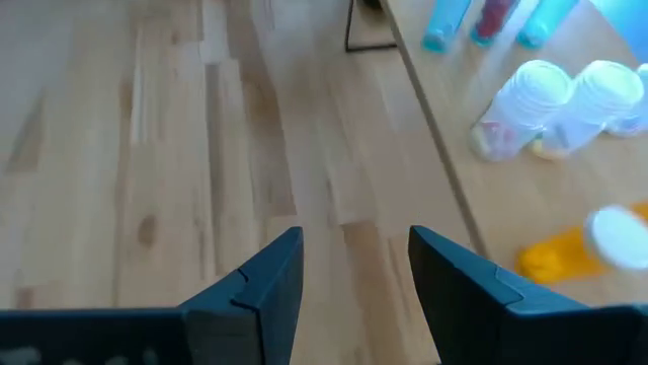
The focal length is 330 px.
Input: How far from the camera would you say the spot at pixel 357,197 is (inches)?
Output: It's about 14.3 in away.
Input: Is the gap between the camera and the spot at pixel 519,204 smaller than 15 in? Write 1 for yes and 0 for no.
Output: 1
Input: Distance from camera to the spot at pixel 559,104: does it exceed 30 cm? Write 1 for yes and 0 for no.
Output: 0
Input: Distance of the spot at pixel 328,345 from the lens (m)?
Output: 0.298 m or so.
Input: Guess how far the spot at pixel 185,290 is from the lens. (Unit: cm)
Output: I'd say 30.9 cm.
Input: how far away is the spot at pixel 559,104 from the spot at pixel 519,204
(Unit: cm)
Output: ~6.6 cm
